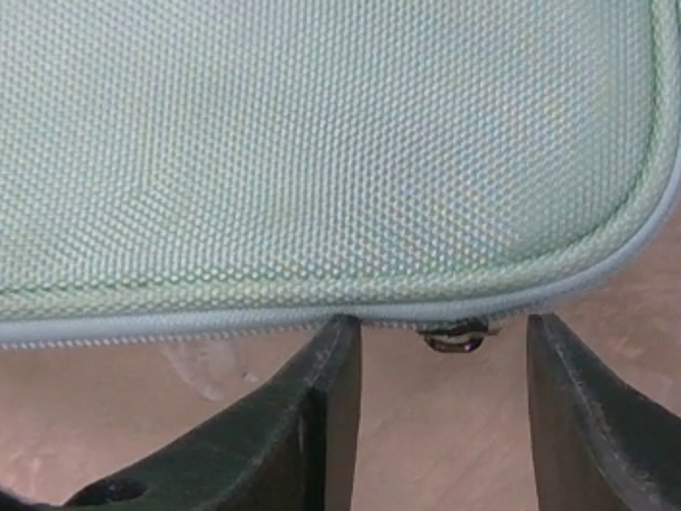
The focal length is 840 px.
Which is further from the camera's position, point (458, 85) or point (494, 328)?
point (494, 328)

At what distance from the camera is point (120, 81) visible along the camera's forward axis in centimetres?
16.2

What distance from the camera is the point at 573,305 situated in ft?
0.737

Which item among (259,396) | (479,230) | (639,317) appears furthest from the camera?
(639,317)

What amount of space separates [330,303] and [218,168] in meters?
0.032

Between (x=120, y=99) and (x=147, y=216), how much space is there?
0.077 feet

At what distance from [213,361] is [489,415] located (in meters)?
0.077

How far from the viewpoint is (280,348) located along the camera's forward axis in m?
0.237

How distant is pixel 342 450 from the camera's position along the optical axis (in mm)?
118

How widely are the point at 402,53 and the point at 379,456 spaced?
0.119 m

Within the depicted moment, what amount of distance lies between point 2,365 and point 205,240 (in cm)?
12.2

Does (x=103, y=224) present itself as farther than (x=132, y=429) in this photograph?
No

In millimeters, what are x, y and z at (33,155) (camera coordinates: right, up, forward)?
(-55, 18, 162)

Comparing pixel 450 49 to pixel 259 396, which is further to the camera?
pixel 450 49

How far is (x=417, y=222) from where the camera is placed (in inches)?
5.76

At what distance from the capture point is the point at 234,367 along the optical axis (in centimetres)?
23.8

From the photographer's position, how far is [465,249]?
0.145 m

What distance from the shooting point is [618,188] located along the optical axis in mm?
145

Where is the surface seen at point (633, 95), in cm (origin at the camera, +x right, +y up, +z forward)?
(5.3, 2.9, 14.6)

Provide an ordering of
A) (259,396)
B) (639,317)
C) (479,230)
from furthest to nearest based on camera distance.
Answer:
(639,317), (479,230), (259,396)

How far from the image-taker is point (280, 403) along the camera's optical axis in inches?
4.02

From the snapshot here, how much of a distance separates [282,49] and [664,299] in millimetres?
128

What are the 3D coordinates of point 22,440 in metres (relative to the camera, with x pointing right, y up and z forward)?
(-0.087, -0.051, 0.245)
